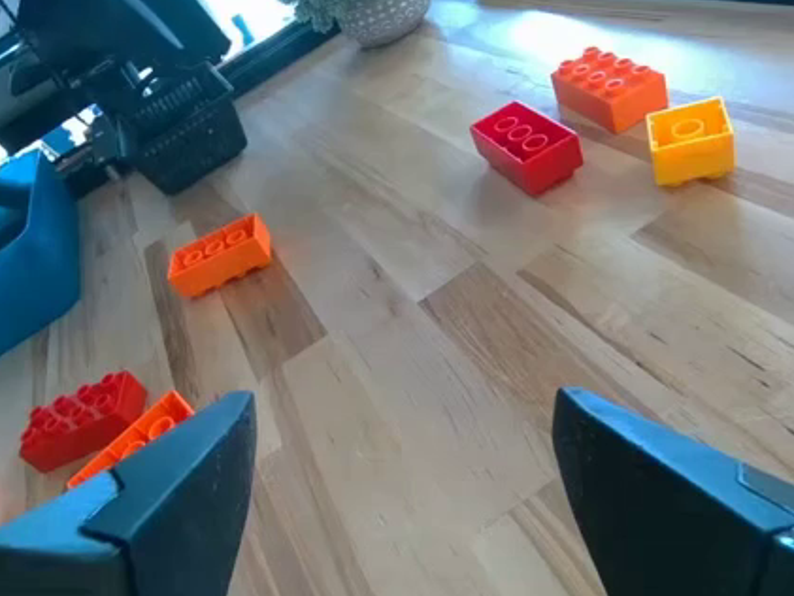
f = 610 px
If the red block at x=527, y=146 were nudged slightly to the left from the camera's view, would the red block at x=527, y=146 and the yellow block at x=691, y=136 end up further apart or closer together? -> Further apart
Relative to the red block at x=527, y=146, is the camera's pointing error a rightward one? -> No
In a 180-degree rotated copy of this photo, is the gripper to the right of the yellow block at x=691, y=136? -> Yes
